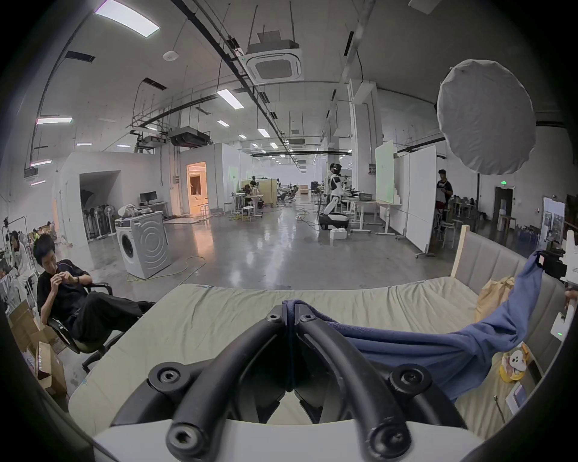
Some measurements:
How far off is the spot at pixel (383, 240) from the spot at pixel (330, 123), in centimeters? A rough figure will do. Just about 561 cm.
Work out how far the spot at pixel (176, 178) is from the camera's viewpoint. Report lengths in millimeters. 6044 mm, roughly.
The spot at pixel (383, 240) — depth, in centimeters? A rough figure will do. It's about 312 cm away.
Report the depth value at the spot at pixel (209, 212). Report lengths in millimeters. It's about 6397 mm away.
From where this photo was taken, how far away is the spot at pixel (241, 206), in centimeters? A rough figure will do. Somewhere near 597 cm.
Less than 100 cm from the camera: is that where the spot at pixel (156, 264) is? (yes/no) no
